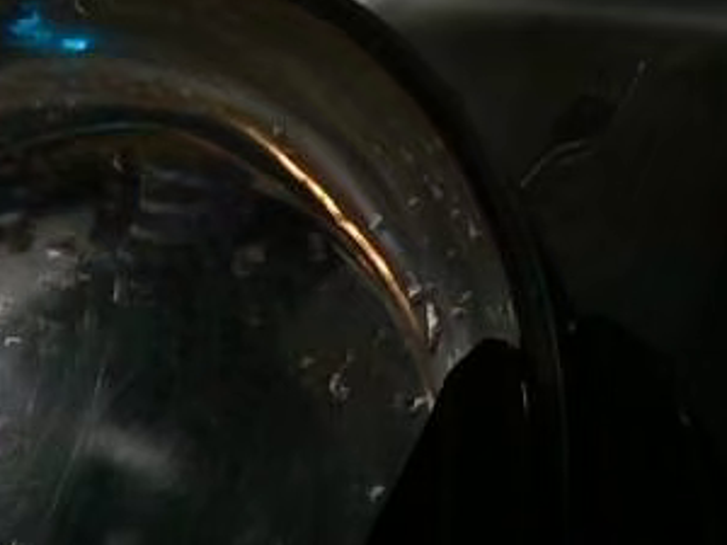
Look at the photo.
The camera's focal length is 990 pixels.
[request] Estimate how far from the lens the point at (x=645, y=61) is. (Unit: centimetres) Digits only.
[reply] 43.7
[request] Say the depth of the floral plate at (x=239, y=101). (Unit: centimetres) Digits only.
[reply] not in frame
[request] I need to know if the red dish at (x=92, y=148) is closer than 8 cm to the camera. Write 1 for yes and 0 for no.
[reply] can't see any red dish
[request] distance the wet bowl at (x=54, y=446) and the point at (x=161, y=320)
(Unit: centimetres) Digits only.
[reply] 2.8
